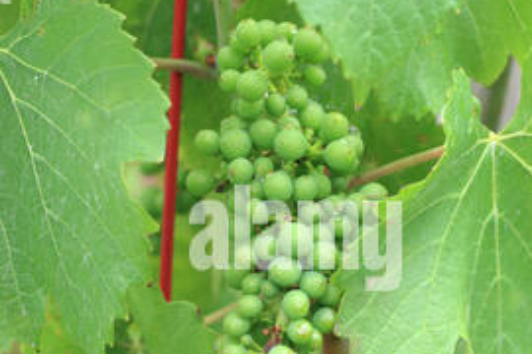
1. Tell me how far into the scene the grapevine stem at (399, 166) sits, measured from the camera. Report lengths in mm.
Around 563 millimetres
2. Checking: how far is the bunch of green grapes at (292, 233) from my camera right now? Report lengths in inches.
Around 20.2 inches
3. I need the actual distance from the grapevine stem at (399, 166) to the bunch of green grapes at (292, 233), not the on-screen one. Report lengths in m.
Around 0.068 metres
